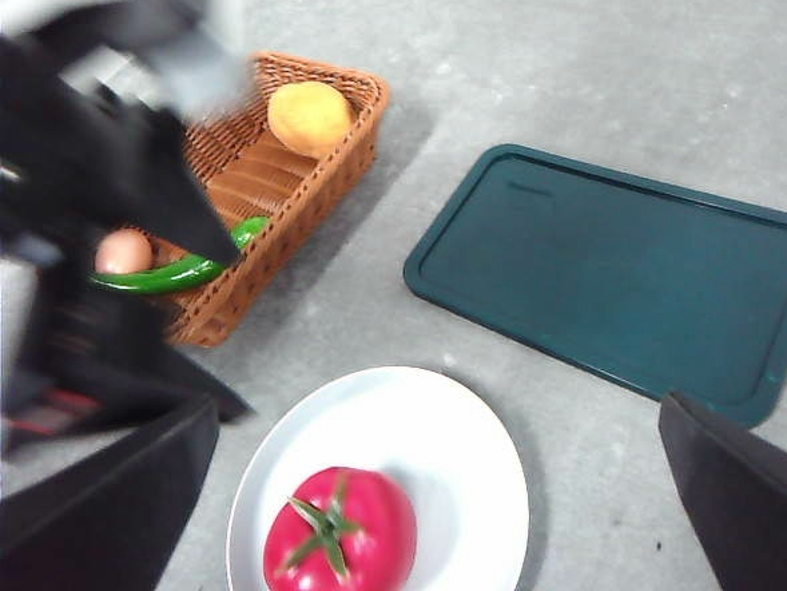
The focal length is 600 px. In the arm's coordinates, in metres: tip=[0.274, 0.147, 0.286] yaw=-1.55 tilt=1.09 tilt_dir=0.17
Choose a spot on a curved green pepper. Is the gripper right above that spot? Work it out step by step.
Curved green pepper: pixel (181, 272)
Where the gripper would land: below the image
Offset right in the image ≈ -0.269 m
Offset up in the image ≈ 0.251 m
Image right, in the arm's axes = (cos(yaw), sin(yaw)) = (cos(-1.55), sin(-1.55)) = (0.021, -1.000)
Image up, in the arm's axes = (-sin(yaw), cos(yaw)) = (1.000, 0.021)
Move = offset right · image right + offset up · image up = -0.269 · (0.021, -1.000) + 0.251 · (1.000, 0.021) = (0.245, 0.274) m
Goal = tip + move = (0.274, 0.147) + (0.245, 0.274) = (0.519, 0.421) m
Distance to move = √(0.245² + 0.274²) = 0.368 m
Lined up (within 0.02 m)? 0.368 ≥ 0.02, so no
